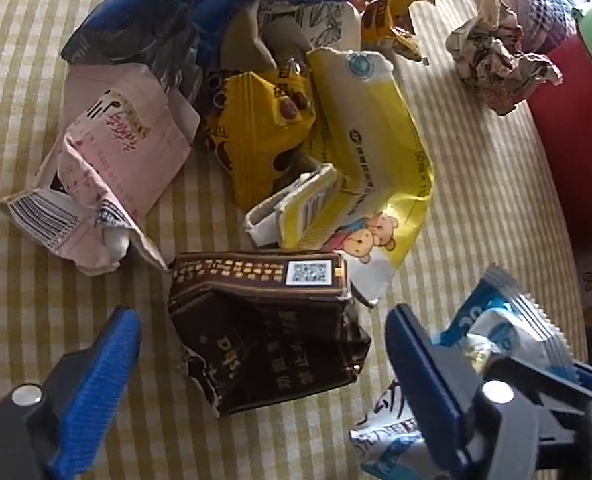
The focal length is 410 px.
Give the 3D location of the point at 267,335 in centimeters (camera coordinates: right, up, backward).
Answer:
(-0.8, -2.7, -11.5)

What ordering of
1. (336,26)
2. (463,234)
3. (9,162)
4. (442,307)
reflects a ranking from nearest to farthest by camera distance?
(9,162), (336,26), (442,307), (463,234)

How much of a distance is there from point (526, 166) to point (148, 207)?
0.897 feet

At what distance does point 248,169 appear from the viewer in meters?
0.146

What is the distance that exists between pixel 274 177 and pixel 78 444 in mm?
112

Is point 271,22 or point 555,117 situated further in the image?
point 555,117

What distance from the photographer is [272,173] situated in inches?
5.90

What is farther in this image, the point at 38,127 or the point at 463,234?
the point at 463,234

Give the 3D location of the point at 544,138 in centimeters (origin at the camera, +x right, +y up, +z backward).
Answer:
(22.1, 8.3, -30.7)

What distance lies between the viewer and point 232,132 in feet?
0.449

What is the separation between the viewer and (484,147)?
10.20 inches

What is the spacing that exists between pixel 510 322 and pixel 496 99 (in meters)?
0.180

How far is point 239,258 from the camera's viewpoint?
0.390ft

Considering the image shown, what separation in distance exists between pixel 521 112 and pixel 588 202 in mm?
98

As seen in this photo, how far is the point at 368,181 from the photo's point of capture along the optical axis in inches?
6.30

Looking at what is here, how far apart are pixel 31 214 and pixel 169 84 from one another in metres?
0.060

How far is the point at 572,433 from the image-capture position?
0.226 feet

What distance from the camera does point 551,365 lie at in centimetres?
12.5

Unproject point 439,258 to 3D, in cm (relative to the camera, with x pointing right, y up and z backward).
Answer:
(7.5, -1.1, -20.7)

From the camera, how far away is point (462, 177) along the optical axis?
235mm

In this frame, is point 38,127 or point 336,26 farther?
point 336,26

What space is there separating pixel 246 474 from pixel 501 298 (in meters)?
0.119

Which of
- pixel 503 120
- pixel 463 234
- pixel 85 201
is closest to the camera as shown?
pixel 85 201
